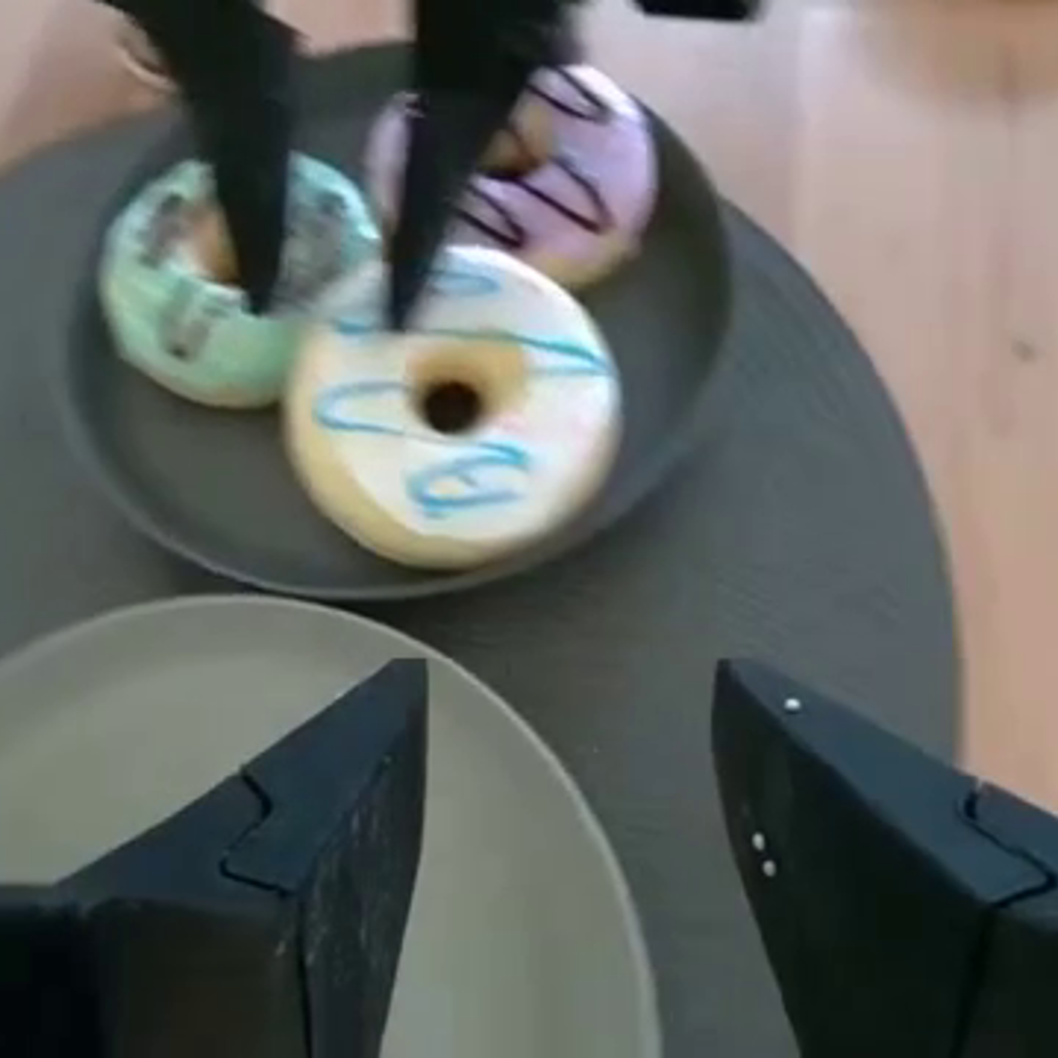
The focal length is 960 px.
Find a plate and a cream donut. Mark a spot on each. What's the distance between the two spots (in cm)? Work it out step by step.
Plate: pixel (104, 724), depth ≈ 24.4 cm
Cream donut: pixel (448, 415), depth ≈ 25.6 cm
Difference across the image ≈ 12.0 cm
Depth difference = 25.6 − 24.4 = 1.2 cm
Total distance = √(difference across the image² + depth difference²) = √(12.0² + 1.2²) = 12.1 cm
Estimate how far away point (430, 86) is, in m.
0.209
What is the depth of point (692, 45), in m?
0.353
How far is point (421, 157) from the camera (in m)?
0.218
